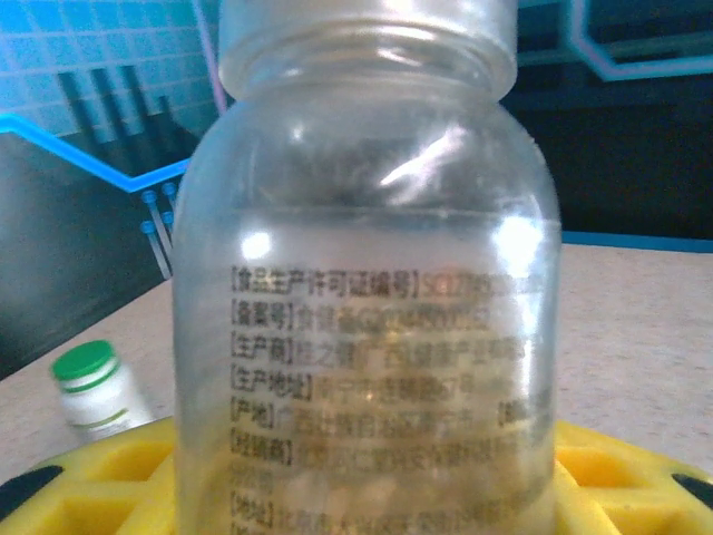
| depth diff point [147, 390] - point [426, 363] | 15.0 inches. |
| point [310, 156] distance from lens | 2.1 inches. |
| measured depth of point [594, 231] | 24.7 inches. |
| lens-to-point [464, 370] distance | 2.0 inches. |
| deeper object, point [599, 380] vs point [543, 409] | Point [599, 380]. |
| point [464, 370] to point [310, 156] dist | 1.2 inches. |
